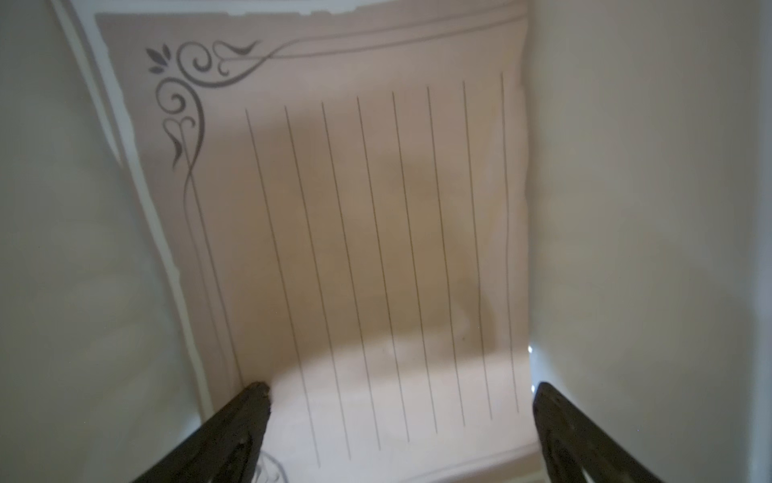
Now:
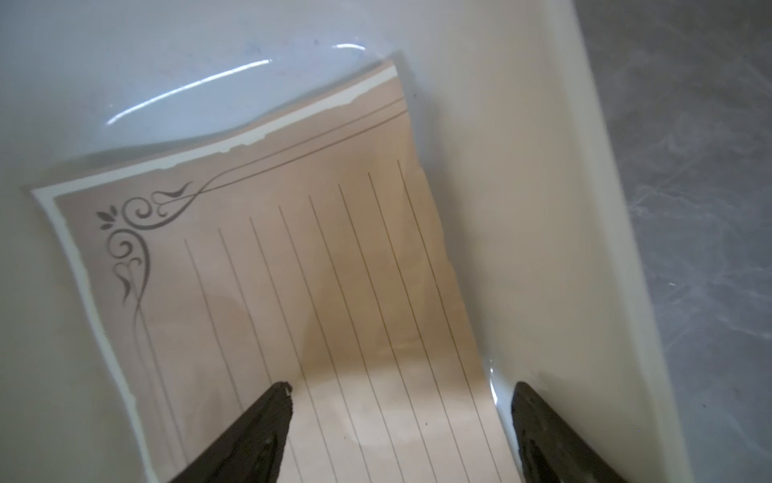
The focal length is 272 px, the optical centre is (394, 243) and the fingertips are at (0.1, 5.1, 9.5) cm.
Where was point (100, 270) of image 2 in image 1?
[146, 122]
